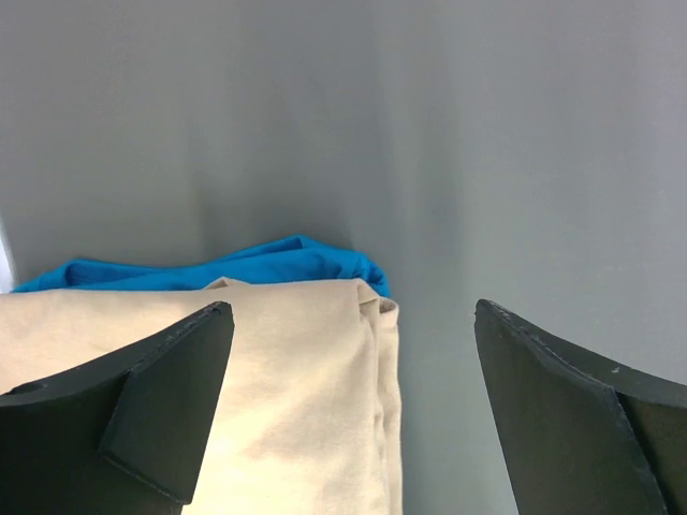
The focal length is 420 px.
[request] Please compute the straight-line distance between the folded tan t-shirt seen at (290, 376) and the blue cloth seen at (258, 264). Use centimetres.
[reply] Approx. 6.1 centimetres
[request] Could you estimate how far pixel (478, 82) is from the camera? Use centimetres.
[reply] Approx. 22.4 centimetres
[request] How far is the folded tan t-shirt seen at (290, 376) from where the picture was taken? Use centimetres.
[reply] Approx. 20.5 centimetres
